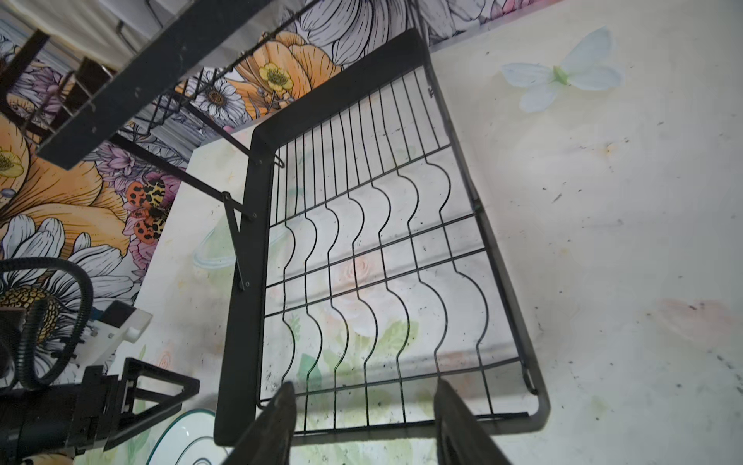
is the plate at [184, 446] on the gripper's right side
no
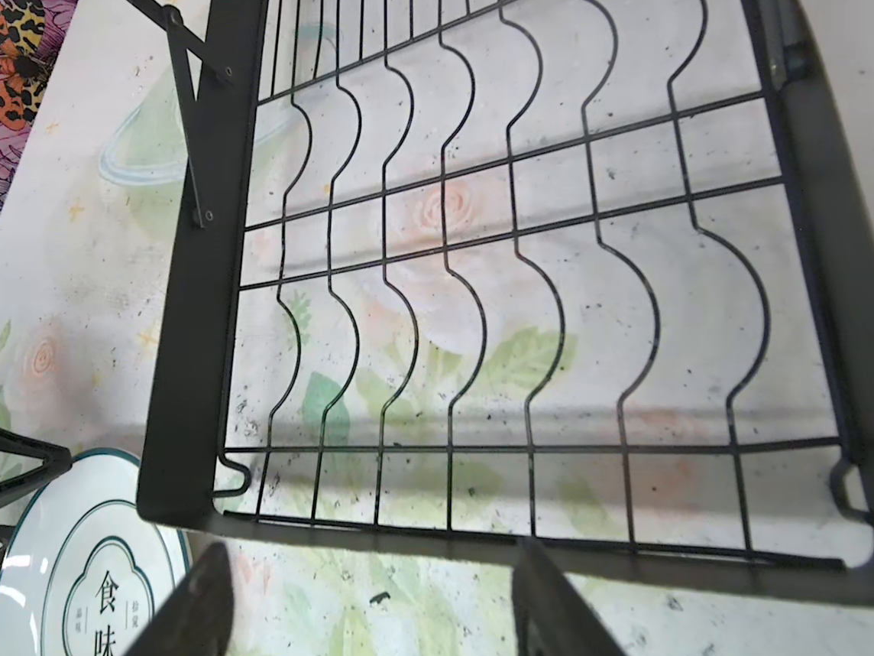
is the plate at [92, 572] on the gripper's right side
no
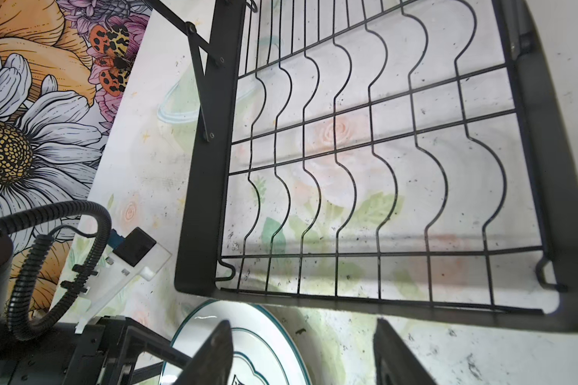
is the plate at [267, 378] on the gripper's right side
no
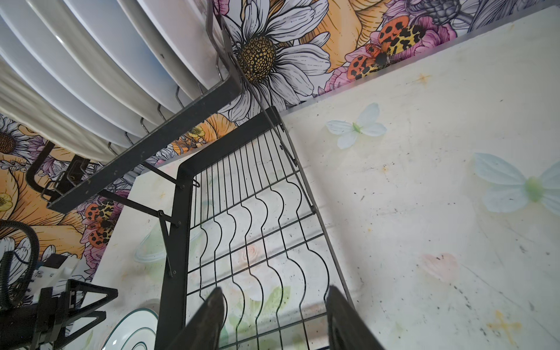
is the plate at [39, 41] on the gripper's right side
no
